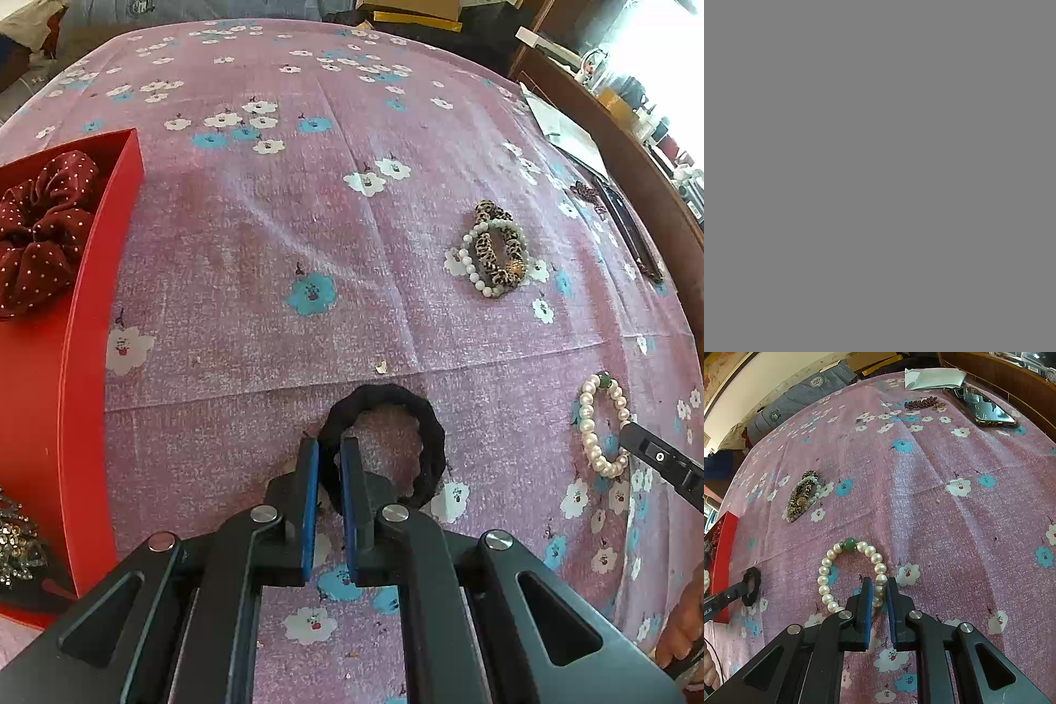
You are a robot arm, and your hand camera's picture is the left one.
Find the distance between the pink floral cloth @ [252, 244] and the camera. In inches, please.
6.0 in
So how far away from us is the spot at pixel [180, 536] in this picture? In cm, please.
9.9 cm
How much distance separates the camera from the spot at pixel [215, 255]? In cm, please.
14.6 cm
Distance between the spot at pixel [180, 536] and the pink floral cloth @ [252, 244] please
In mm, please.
135 mm
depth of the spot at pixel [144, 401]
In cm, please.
11.4 cm
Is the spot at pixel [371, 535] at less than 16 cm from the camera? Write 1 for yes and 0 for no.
1
